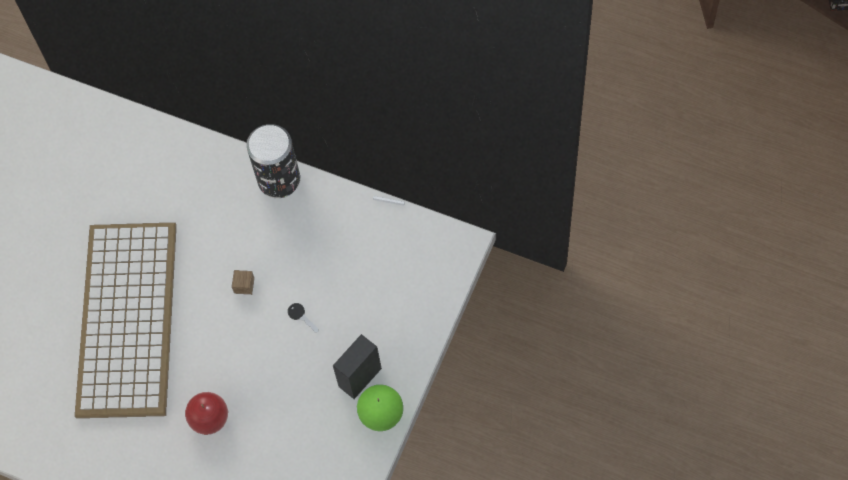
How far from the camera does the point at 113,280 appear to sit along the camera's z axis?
2350mm

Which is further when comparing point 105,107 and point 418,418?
point 418,418

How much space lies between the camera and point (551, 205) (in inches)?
121.06

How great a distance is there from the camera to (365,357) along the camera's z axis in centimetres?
220.3

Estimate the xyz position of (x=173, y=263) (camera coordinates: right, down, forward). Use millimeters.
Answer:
(-372, 35, 2365)

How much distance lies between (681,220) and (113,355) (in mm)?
1478

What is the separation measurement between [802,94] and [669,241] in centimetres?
46.6

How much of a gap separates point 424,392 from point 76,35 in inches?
54.59

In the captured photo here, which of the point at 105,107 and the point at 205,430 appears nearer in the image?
the point at 205,430

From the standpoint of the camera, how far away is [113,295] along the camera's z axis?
2343 millimetres

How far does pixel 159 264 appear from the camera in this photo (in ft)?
7.736

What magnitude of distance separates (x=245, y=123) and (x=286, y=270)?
101.9 cm

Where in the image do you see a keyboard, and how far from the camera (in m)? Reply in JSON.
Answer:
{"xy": [126, 321], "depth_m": 2.326}

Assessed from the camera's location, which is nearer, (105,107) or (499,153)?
(105,107)

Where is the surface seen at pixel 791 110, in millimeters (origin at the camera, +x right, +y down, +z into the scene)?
(801, -282, 3471)

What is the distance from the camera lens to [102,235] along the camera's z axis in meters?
2.381

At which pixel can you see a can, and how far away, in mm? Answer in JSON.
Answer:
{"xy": [273, 161], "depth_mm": 2303}

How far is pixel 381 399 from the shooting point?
2.211 meters

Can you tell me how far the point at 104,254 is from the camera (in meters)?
2.372
